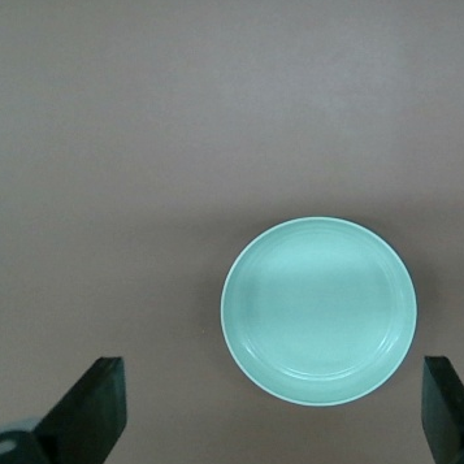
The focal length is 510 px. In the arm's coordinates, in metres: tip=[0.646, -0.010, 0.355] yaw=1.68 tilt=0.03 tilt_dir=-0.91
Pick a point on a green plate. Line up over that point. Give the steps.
Green plate: at (319, 309)
Where the gripper would land: (307, 200)
Gap right in the image ≈ 0.011 m
Gap up in the image ≈ -0.115 m
Image right, in the arm's axes = (cos(yaw), sin(yaw)) = (cos(1.68), sin(1.68)) = (-0.109, 0.994)
Image up, in the arm's axes = (-sin(yaw), cos(yaw)) = (-0.994, -0.109)
Move = gap right × image right + gap up × image up = 0.011 × (-0.109, 0.994) + (-0.115) × (-0.994, -0.109) = (0.113, 0.023) m
Goal = tip + move = (0.646, -0.010) + (0.113, 0.023) = (0.759, 0.013) m
Length of the move = √(0.113² + 0.023²) = 0.115 m
Lined up already (within 0.02 m)? 0.115 ≥ 0.02, so no
